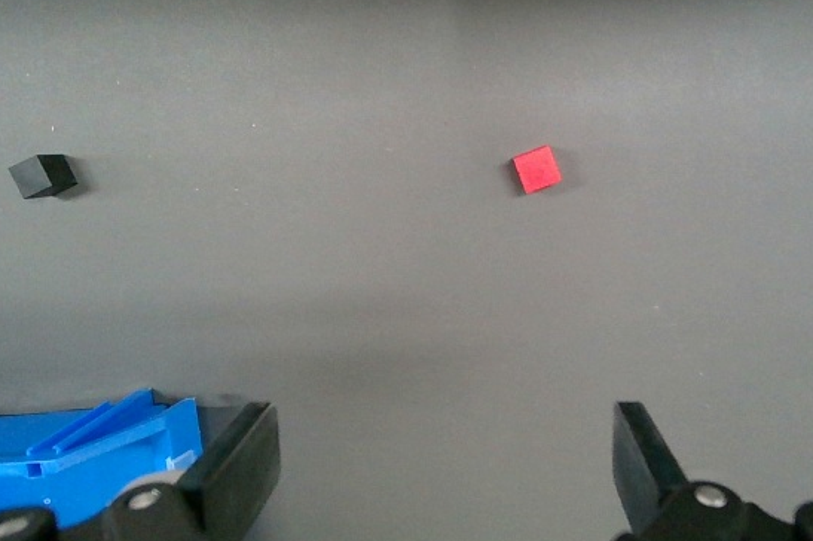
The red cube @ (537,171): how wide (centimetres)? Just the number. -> 3.9
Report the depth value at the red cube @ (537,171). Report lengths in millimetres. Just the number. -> 561
